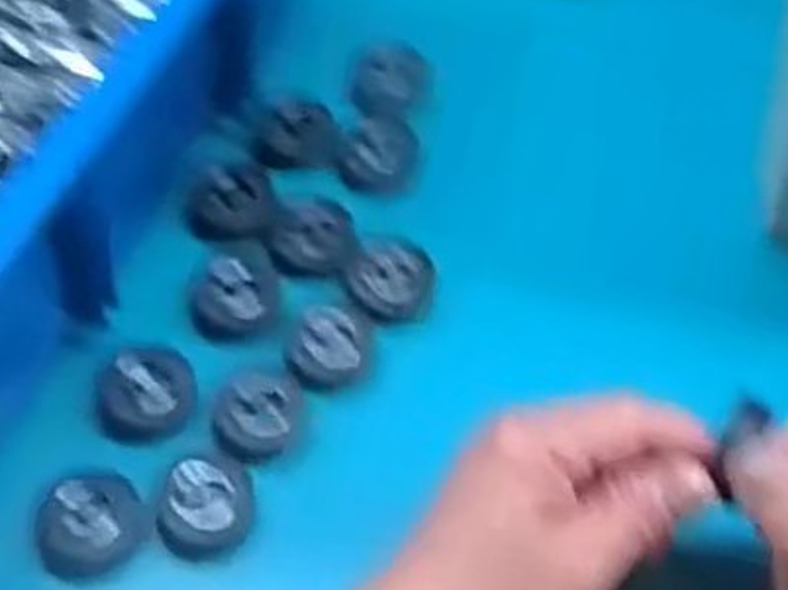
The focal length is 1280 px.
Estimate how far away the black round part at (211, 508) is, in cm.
45.9
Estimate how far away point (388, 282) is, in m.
0.522
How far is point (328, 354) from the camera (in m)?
0.502
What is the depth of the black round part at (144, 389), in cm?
48.6
